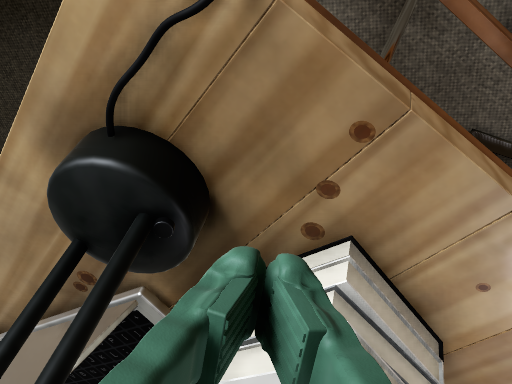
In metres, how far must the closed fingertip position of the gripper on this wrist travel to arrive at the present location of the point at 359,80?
0.15

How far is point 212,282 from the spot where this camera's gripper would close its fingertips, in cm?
2.8

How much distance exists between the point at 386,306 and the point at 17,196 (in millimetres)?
319

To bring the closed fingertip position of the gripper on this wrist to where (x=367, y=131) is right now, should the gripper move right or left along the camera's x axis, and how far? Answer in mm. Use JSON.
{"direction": "right", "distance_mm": 67}

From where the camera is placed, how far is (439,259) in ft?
1.16

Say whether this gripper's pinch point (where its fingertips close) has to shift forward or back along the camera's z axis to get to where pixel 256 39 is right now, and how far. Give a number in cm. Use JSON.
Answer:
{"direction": "forward", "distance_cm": 10.5}

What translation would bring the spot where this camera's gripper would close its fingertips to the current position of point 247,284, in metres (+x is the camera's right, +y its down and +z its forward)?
(-0.004, -0.007, -0.025)

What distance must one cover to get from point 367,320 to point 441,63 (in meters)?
0.81

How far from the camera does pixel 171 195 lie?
32.1 cm

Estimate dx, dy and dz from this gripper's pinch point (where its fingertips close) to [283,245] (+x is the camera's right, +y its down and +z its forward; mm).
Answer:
(20, 7, 210)

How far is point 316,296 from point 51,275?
23.7cm

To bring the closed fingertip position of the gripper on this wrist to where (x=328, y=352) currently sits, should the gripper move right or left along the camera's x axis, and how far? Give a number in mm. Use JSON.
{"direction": "right", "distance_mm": 18}

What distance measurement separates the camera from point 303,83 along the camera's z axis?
289mm

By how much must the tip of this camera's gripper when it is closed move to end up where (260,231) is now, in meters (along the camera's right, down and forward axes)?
(0.002, -0.004, 0.206)

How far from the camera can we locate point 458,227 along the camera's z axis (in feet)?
1.08

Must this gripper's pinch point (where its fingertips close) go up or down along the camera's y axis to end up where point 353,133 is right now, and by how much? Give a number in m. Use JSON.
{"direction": "up", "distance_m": 0.071}

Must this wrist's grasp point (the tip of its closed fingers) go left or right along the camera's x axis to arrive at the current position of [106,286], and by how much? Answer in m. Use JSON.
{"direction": "left", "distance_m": 0.086}

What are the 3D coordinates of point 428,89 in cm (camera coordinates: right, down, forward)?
(36.9, -21.9, 104.7)

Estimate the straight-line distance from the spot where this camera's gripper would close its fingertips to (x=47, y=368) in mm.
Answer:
132

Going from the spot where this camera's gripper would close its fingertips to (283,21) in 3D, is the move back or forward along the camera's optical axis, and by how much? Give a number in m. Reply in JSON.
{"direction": "forward", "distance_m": 0.094}
